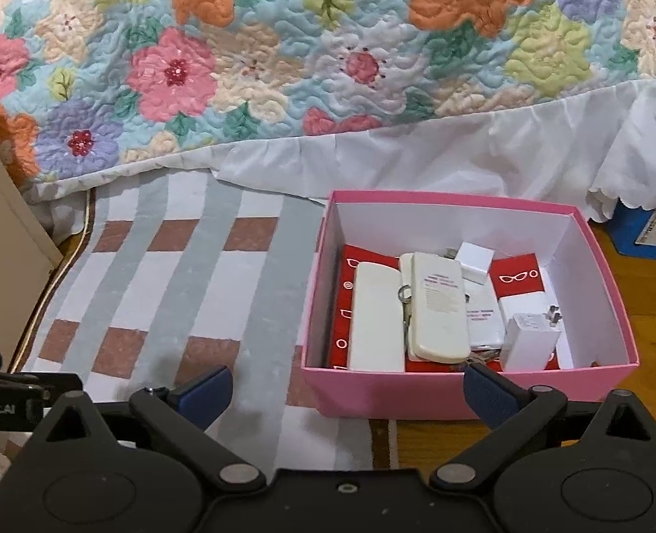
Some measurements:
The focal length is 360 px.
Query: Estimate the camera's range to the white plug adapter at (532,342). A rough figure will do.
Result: 30 cm
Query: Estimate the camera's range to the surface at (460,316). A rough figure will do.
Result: 33 cm
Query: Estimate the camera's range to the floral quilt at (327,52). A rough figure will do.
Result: 37 cm
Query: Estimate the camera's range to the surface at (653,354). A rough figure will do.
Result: 32 cm
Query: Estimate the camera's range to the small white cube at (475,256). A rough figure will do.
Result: 39 cm
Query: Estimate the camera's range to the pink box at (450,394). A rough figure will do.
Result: 27 cm
